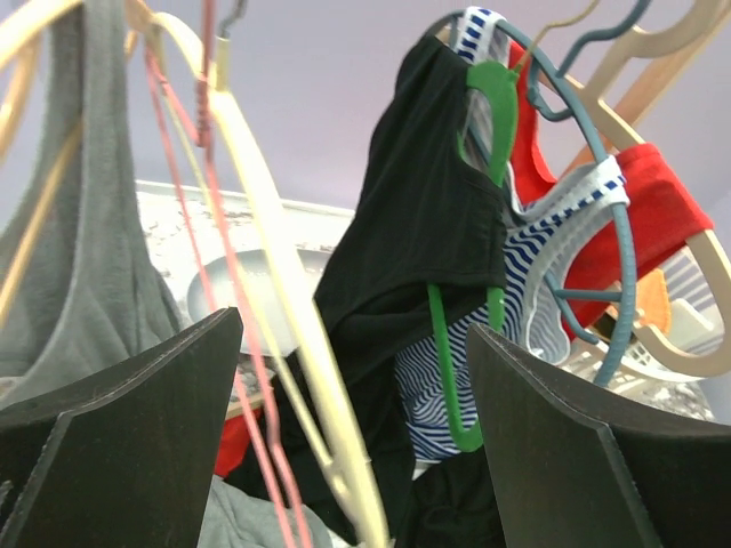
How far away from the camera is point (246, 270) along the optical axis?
71.3 centimetres

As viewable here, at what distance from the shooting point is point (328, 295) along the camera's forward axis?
1.597 ft

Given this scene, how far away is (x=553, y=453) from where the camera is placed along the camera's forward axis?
8.0 cm

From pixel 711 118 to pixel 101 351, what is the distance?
920 millimetres

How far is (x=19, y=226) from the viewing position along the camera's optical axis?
23.0 cm

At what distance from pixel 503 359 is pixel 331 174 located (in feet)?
2.463

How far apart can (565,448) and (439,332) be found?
0.818ft

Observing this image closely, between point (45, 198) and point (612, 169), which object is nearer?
point (45, 198)

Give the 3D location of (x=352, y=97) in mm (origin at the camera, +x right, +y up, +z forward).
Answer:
(-26, 288, 705)

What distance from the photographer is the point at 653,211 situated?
317 millimetres

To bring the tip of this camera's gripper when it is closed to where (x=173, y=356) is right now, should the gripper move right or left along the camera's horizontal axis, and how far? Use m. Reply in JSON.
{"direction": "left", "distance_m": 0.040}

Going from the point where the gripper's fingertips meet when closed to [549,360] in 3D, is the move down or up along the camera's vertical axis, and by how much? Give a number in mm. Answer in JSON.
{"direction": "down", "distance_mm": 47}

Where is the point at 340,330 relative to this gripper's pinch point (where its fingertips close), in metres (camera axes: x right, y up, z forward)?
(-0.021, -0.032, 0.300)

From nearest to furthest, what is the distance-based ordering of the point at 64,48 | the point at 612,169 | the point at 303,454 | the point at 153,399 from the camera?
the point at 153,399 < the point at 64,48 < the point at 612,169 < the point at 303,454

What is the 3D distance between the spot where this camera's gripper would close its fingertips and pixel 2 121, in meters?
0.180

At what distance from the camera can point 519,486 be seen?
9.9 cm

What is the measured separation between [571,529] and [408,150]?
35.5 centimetres

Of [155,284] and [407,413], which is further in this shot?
[407,413]

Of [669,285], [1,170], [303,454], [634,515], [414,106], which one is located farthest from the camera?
[669,285]

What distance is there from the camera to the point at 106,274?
30.7 centimetres

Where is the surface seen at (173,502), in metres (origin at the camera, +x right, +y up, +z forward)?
(-0.045, -0.051, 0.101)

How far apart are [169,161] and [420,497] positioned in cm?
66.2

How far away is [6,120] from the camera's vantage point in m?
0.192

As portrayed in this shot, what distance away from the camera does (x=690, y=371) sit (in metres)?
0.325

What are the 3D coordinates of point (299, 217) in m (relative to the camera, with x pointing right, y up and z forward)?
(-0.130, 0.117, 0.844)

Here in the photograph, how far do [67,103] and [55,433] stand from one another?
23.2 centimetres

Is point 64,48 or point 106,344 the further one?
point 106,344
